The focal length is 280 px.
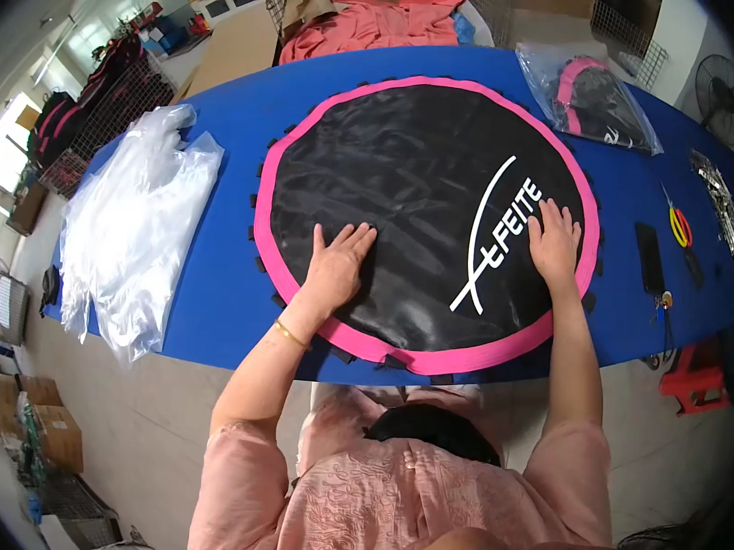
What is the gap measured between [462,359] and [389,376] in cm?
11.5

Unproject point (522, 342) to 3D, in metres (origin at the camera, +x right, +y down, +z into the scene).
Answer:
(0.245, 0.106, 0.389)

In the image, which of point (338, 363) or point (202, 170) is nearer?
point (338, 363)

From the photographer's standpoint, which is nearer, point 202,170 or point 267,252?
point 267,252

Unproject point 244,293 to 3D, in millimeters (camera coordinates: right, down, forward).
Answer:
(-234, 37, 506)

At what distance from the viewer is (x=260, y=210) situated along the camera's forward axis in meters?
0.56

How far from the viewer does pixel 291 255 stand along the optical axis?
51.0cm

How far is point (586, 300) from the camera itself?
387mm

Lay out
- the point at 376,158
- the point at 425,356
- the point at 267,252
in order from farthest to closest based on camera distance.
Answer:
the point at 376,158 → the point at 267,252 → the point at 425,356

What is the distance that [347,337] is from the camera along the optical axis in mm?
435

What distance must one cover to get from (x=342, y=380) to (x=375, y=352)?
78 mm

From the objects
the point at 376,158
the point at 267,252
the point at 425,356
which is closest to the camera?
the point at 425,356

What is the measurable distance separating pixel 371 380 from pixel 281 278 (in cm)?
23.7

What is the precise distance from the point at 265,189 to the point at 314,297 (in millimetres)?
330

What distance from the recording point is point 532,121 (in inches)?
20.95

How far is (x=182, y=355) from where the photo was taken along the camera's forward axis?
49.4cm

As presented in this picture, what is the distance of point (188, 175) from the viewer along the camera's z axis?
1.962ft

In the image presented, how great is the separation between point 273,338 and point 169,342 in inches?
13.27

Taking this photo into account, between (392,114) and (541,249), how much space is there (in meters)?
0.47

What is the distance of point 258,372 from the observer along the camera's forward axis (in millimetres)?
341

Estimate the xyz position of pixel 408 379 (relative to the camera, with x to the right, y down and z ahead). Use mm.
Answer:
(63, 160, 410)

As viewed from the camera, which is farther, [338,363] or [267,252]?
[267,252]

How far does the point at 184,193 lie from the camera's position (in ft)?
1.89
